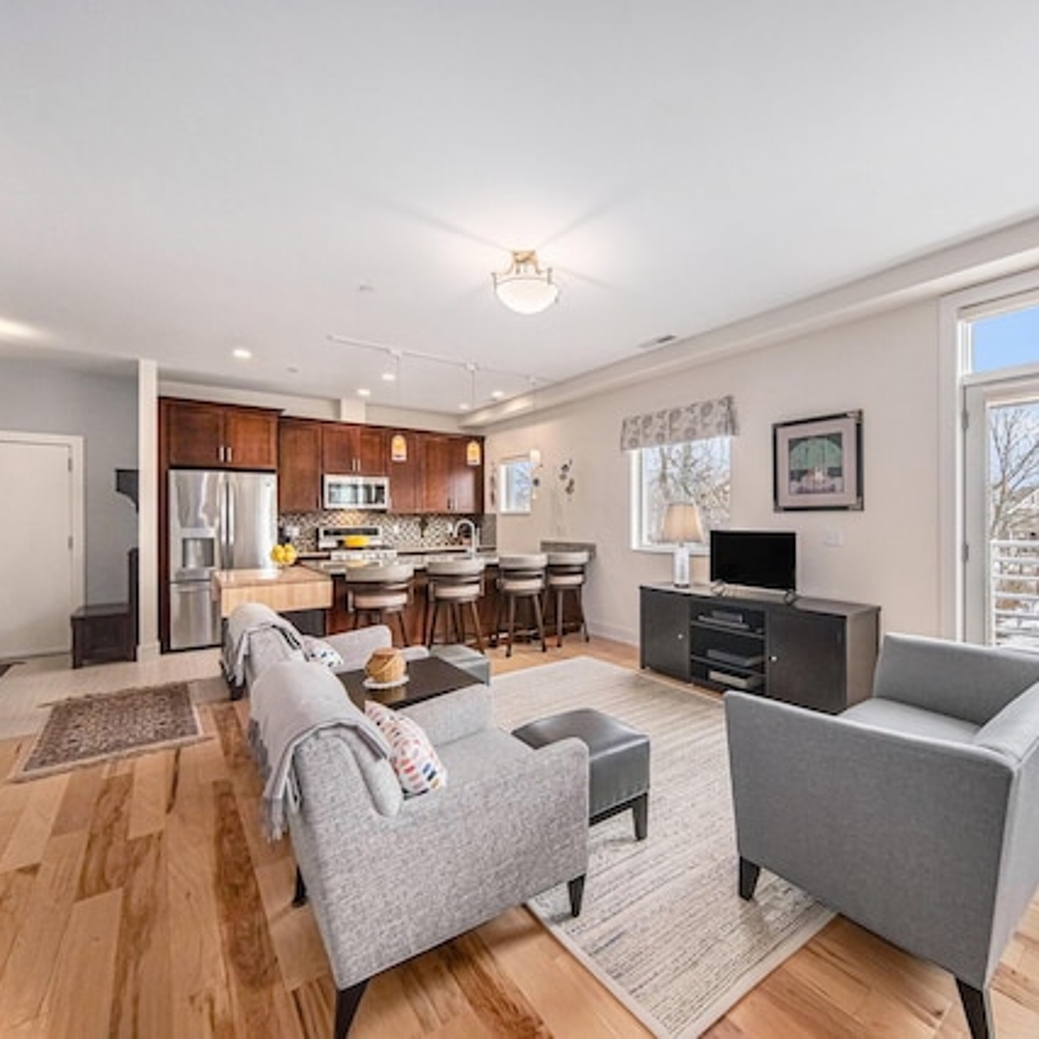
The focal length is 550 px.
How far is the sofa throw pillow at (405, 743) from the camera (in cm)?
157.3
